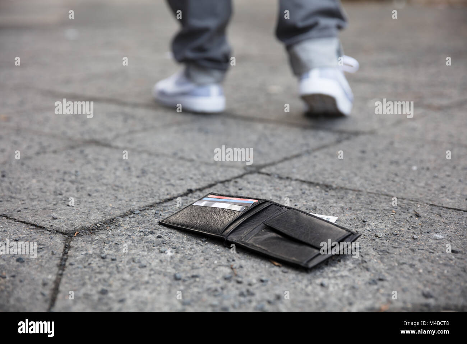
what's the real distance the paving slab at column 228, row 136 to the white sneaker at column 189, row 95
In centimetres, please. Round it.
Around 21 cm, point to point.
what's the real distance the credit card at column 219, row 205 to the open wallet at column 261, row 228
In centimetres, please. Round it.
Around 8 cm, point to point.
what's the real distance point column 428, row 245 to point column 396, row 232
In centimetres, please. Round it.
Around 5 cm, point to point.
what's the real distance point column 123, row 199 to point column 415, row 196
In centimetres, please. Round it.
Around 40 cm, point to point.
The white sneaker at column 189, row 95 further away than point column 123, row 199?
yes
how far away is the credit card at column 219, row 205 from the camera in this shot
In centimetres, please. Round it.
About 92 cm.
